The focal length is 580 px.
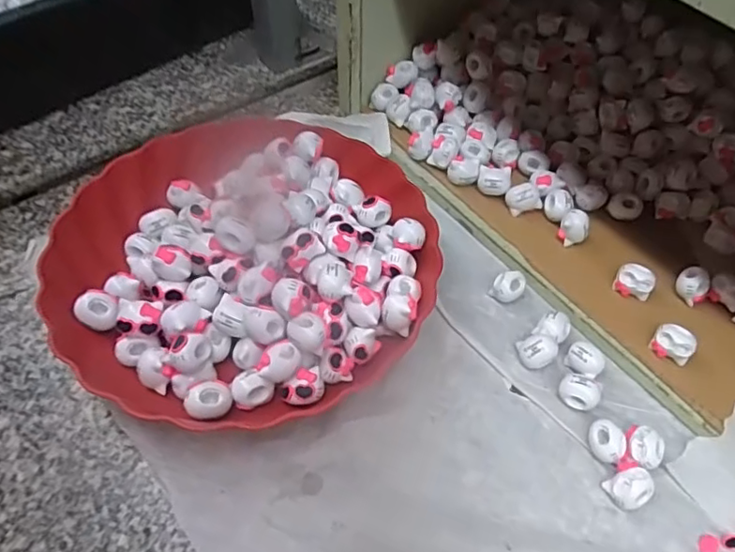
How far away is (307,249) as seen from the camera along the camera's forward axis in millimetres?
374

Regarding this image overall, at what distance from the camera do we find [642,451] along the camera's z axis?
0.336 meters

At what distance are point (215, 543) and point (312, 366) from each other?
0.359 ft

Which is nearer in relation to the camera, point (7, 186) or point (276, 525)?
point (276, 525)

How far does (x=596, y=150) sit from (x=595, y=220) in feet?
0.226

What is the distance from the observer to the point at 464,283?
43.0cm

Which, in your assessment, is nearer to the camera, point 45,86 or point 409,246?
point 409,246

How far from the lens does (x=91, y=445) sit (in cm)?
35.7

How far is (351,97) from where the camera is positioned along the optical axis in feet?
1.669

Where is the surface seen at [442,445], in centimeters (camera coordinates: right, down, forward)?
(4.7, 10.5, 35.5)

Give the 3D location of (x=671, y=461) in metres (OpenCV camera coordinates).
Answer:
(0.190, 0.116, 0.345)

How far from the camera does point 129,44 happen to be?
0.540 metres

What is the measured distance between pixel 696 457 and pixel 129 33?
0.562 metres

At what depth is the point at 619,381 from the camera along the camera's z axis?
38.2cm

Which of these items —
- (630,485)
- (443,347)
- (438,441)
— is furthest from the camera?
(443,347)

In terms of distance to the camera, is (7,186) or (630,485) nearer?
(630,485)

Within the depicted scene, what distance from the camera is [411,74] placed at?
1.656 feet

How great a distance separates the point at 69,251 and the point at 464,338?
0.875 ft

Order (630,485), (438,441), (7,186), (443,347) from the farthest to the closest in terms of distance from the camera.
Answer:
1. (7,186)
2. (443,347)
3. (438,441)
4. (630,485)

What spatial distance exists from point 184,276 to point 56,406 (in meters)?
0.108

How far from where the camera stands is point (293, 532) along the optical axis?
321 mm

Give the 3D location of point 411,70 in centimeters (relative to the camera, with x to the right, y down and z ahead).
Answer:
(3.9, -17.9, 50.3)

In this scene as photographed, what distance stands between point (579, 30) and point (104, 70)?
0.423 meters
